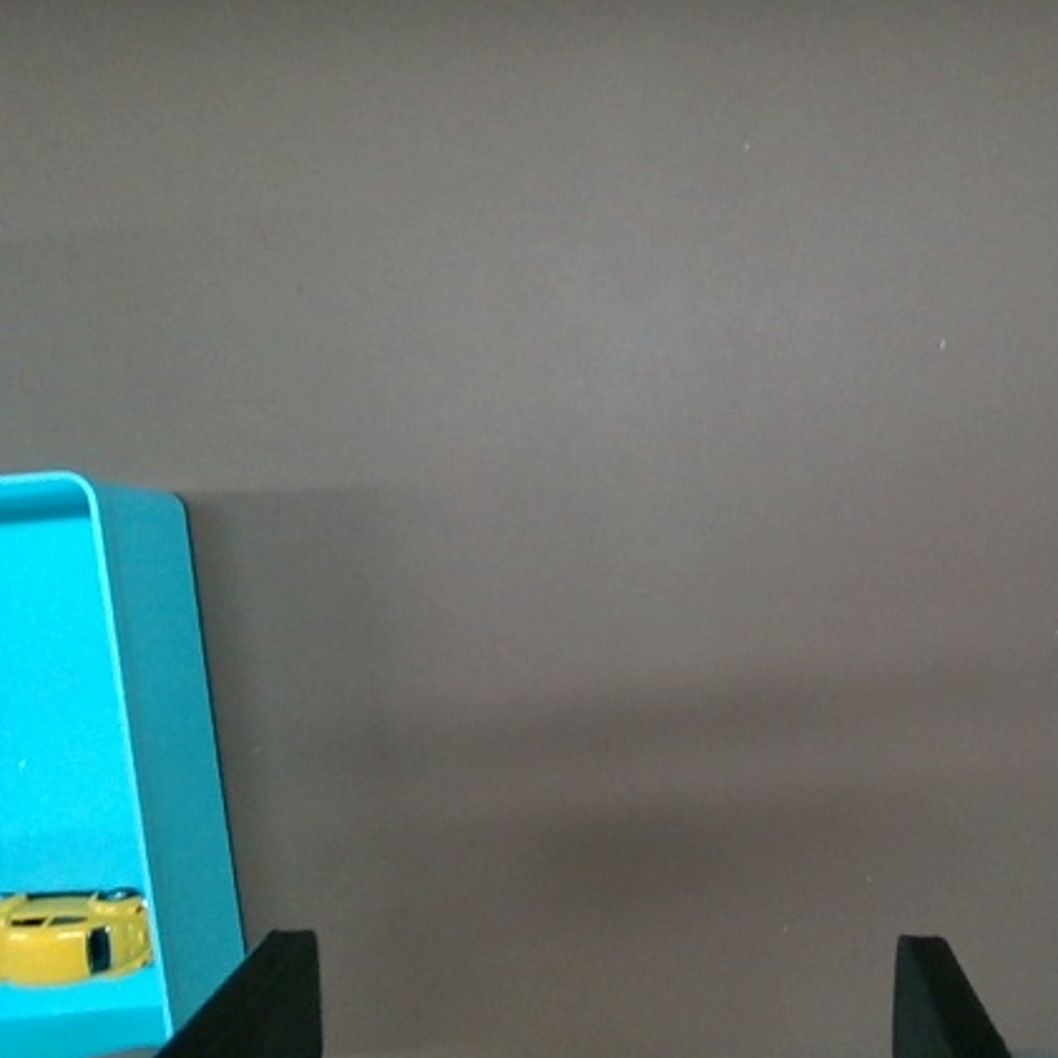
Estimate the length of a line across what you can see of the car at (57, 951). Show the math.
True span ≈ 4.9 cm
Endpoints: (54, 896), (59, 986)
Span in pixels = √((59 − 54)² + (986 − 896)²) = 90 px
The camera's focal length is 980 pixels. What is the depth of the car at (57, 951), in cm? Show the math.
Distance from the camera = focal length × true span ÷ span in pixels = 980 × 4.9 ÷ 90 = 53.4 cm
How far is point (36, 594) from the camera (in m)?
0.550
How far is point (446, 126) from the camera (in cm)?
52.8
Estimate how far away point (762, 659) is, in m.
0.561
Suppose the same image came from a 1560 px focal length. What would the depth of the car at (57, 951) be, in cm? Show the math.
Distance from the camera = focal length × true span ÷ span in pixels = 1560 × 4.9 ÷ 90 = 84.9 cm
